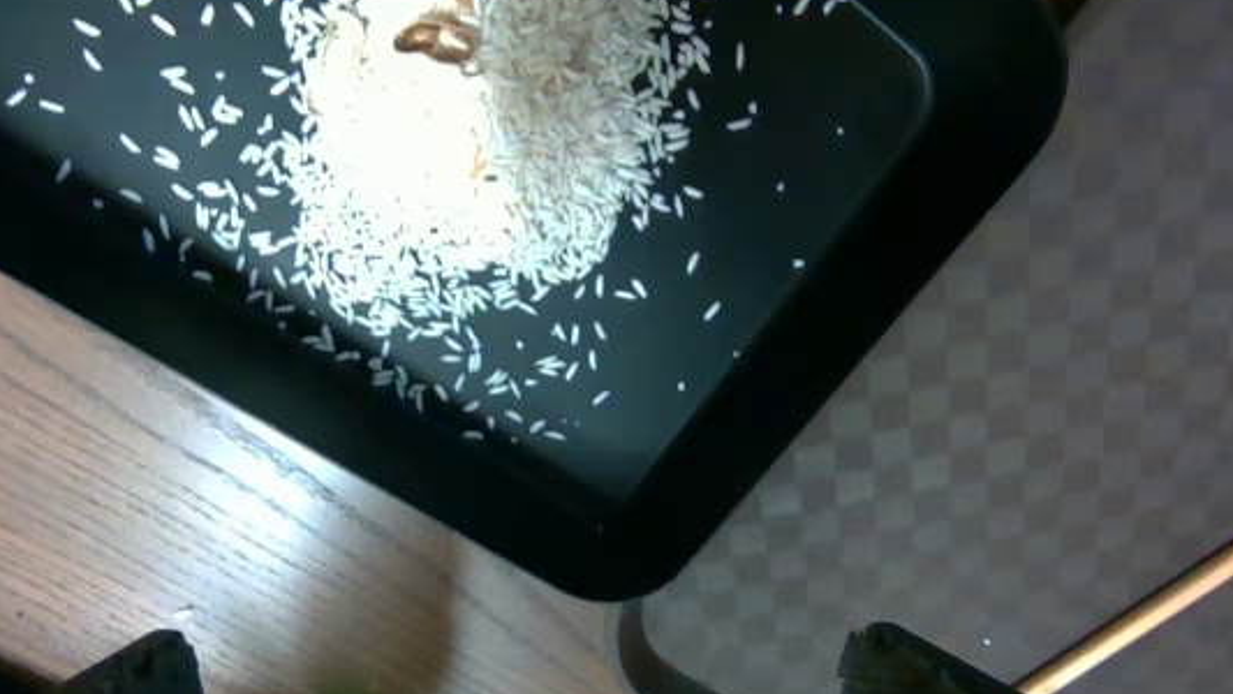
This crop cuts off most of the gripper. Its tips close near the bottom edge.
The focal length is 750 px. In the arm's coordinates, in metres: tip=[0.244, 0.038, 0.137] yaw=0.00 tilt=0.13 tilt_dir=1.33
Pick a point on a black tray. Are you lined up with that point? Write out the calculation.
Black tray: pixel (905, 86)
Where the gripper would land: (501, 356)
Error right in the image ≈ 0.112 m
Error up in the image ≈ 0.079 m
Image right, in the arm's axes = (cos(yaw), sin(yaw)) = (cos(0.00), sin(0.00)) = (1.000, 0.000)
Image up, in the arm's axes = (-sin(yaw), cos(yaw)) = (0.000, 1.000)
Move = error right · image right + error up · image up = 0.112 · (1.000, 0.000) + 0.079 · (0.000, 1.000) = (0.112, 0.079) m
New position = tip + move = (0.244, 0.038) + (0.112, 0.079) = (0.356, 0.117) m
Distance to move = √(0.112² + 0.079²) = 0.137 m
Lined up (within 0.02 m)? 0.137 ≥ 0.02, so no
